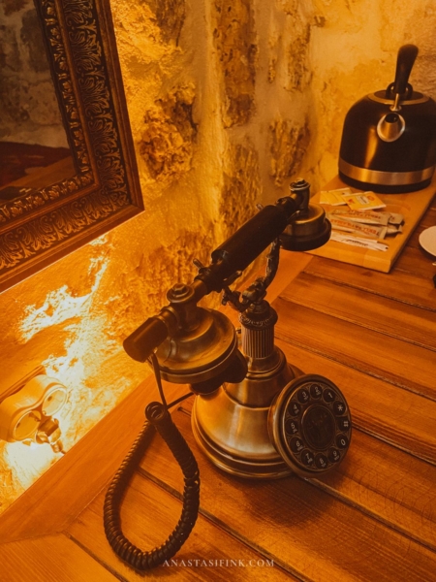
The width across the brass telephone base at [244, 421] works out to 0.11 metres.
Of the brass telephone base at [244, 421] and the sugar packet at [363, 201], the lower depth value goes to the brass telephone base.
